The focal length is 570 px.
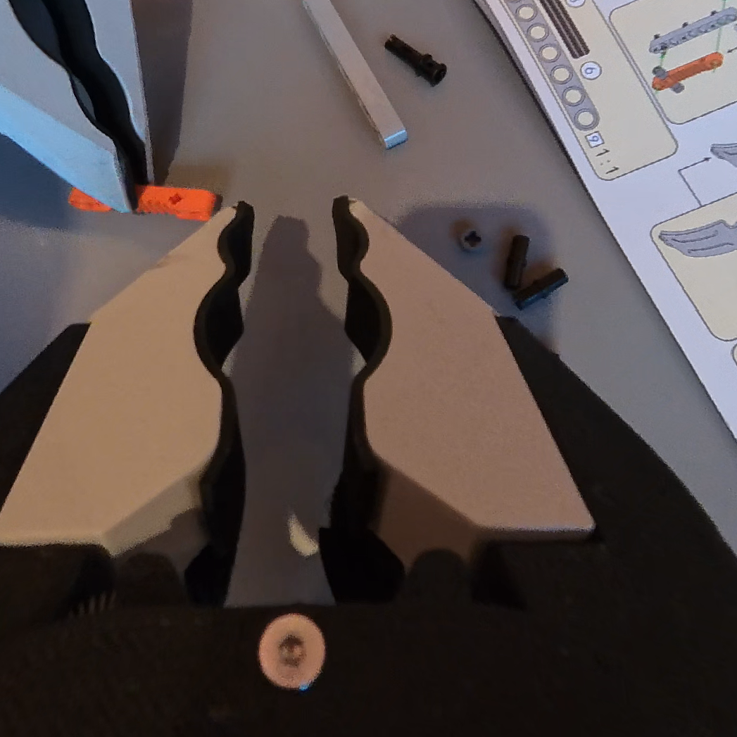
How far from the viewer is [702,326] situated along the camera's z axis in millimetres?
167

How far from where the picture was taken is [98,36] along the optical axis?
0.468 feet

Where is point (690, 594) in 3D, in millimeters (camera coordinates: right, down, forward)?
(32, 21, 68)

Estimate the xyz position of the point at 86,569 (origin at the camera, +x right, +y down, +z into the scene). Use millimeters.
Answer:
(-31, 21, 63)

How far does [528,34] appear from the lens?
0.562 ft

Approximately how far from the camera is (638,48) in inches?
6.71

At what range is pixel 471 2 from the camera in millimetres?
184

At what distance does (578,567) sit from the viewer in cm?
6.9

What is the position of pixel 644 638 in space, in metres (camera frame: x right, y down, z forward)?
(0.025, 0.024, 0.064)

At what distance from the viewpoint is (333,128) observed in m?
0.18

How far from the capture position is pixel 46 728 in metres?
0.05

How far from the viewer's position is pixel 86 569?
0.06 m
